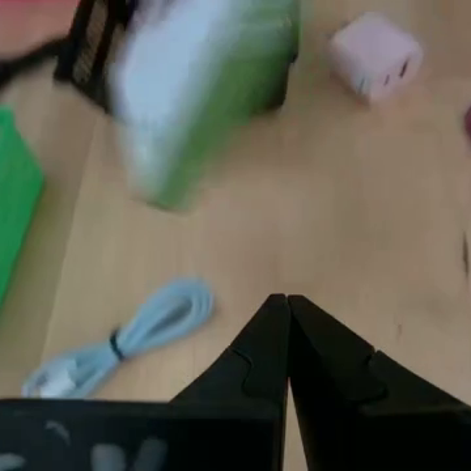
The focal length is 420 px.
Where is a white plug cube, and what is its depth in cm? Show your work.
Location: (377, 52)
Opposite edges: (346, 27), (404, 84)
Size in the image = sqrt((404 - 346)^2 + (84 - 27)^2) = 81 px
True size ≈ 5.2 cm
Depth = focal length * true size / size in the image = 420 * 5.2 / 81 = 27.0 cm
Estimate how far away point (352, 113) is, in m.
0.273
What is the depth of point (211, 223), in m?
0.260
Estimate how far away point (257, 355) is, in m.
0.071
